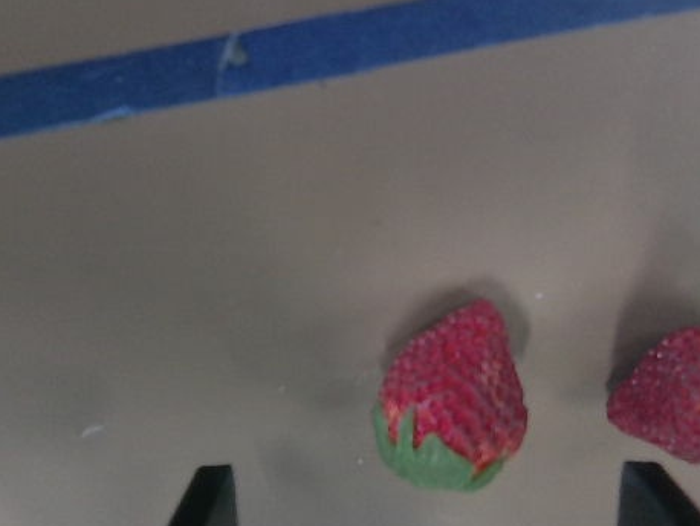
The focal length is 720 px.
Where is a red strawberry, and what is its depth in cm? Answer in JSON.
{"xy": [450, 413], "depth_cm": 13.3}
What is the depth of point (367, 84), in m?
0.118
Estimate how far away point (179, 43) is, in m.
0.110
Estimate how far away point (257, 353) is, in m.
0.150
